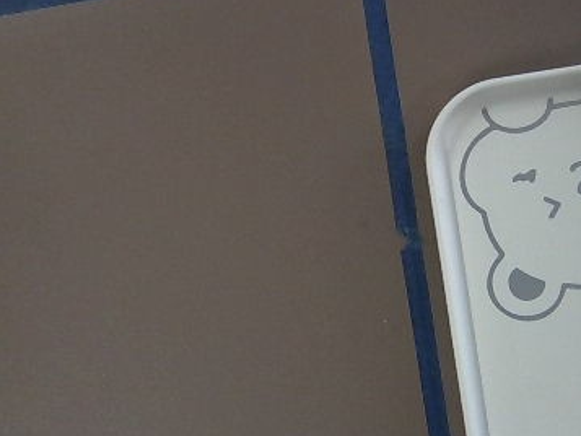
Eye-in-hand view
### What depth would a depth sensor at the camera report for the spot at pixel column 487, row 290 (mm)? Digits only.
343

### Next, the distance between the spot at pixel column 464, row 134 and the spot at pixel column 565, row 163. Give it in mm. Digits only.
47

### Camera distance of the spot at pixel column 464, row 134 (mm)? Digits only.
339

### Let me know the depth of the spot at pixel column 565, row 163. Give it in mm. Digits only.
335

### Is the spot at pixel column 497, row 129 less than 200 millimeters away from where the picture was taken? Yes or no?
no

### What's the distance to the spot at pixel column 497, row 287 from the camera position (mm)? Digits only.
342

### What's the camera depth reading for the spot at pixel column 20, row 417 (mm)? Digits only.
375

